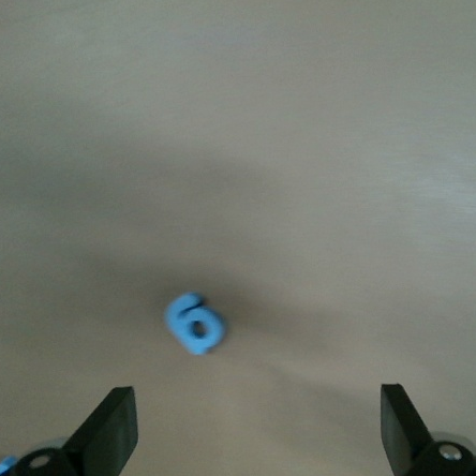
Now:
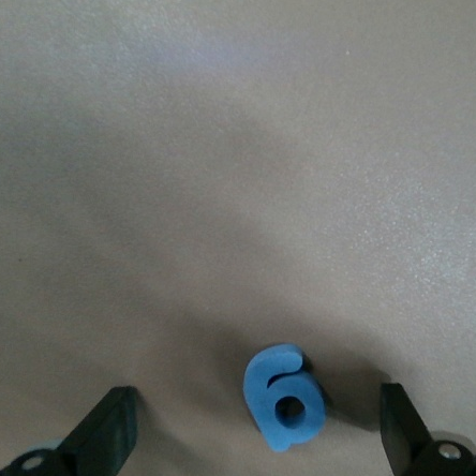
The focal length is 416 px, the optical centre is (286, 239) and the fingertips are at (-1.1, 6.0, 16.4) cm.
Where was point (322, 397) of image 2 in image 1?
[219, 318]
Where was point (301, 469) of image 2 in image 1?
[216, 363]
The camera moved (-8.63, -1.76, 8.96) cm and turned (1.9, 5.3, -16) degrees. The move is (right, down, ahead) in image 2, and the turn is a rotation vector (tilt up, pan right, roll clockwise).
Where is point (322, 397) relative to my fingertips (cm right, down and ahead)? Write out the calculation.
Match in image 1: (219, 318)
Lens distortion: small
With the camera's turn undone = (219, 318) rotated by (-1.9, -5.3, 16) degrees = (157, 306)
Parallax in x = 157 - 322 = -165 px
Pixels from centre = 157 - 286 = -129 px
Depth = (focal length · move right - pixels from centre · move ahead) / parallax = (416 · (-8.63) - (-129) · 8.96) / (-165) = (-3590.08 - (-1155.84)) / (-165) = -2434.24 / (-165) = 14.8 cm
Right of the camera = (x - centre x) · depth / focal length = (322 - 286) · 14.8 / 416 = 1.3 cm
Down from the camera = (y - centre y) · depth / focal length = (397 - 239) · 14.8 / 416 = 5.6 cm
From the fingertips = (right, down, depth) - fingertips = (1.3, 5.6, 14.8) - (-1.1, 6.0, 16.4) = (2.4, -0.4, -1.6) cm
Would closing now pinch that exact spot? maybe
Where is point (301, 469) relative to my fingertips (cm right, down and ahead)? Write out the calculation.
Match in image 1: (216, 363)
Lens distortion: small
With the camera's turn undone = (216, 363) rotated by (-1.9, -5.3, 16) degrees = (140, 351)
Parallax in x = 140 - 301 = -161 px
Pixels from centre = 140 - 286 = -146 px
Depth = (focal length · move right - pixels from centre · move ahead) / parallax = (416 · (-8.63) - (-146) · 8.96) / (-161) = (-3590.08 - (-1308.16)) / (-161) = -2281.92 / (-161) = 14.2 cm
Right of the camera = (x - centre x) · depth / focal length = (301 - 286) · 14.2 / 416 = 0.5 cm
Down from the camera = (y - centre y) · depth / focal length = (469 - 239) · 14.2 / 416 = 7.9 cm
From the fingertips = (right, down, depth) - fingertips = (0.5, 7.9, 14.2) - (-1.1, 6.0, 16.4) = (1.6, 1.9, -2.2) cm
Would closing now pinch that exact spot? maybe
